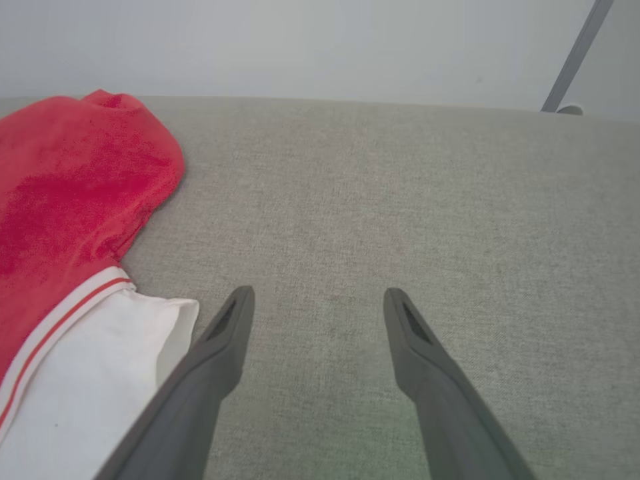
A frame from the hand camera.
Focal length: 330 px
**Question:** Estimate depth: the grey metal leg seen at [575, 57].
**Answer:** 0.43 m.

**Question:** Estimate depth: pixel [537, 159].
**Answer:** 0.26 m.

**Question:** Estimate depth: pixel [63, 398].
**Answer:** 0.15 m.

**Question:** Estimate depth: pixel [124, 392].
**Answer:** 0.15 m.

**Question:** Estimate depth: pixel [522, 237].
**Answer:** 0.21 m.

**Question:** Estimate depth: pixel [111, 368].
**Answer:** 0.16 m.

